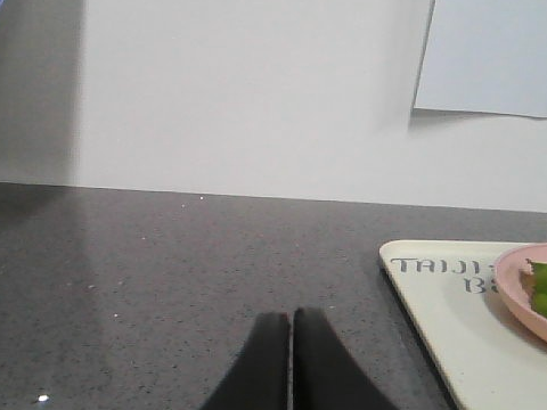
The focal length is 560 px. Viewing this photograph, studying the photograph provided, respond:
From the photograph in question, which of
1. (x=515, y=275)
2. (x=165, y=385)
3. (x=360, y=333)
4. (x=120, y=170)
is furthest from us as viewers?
(x=120, y=170)

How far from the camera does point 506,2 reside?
1.991 feet

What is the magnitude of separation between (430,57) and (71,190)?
17.22 inches

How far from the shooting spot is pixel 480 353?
36.3 centimetres

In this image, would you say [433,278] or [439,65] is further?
[439,65]

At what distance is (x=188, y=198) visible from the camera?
0.655 metres

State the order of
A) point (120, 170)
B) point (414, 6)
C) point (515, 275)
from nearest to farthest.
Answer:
point (515, 275), point (414, 6), point (120, 170)

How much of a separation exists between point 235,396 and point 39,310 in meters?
0.352

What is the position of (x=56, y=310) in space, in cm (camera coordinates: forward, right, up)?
(39.5, -15.0, -7.3)

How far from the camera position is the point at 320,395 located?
8.2 cm

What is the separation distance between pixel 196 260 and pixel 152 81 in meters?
0.262

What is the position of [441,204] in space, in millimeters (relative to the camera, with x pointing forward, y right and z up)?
(686, 206, 1)

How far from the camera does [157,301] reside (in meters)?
0.415

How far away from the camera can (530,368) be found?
34.9cm

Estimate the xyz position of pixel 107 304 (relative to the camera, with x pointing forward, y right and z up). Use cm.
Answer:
(40.5, -11.8, -7.1)

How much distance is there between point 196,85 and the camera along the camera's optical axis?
0.653 metres

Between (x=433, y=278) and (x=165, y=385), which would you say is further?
(x=433, y=278)

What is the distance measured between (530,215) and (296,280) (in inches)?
13.97

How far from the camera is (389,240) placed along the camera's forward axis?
56.0cm

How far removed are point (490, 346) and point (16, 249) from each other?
15.30 inches

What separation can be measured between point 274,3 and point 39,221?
33.8 cm

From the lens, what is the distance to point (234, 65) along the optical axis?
0.645m
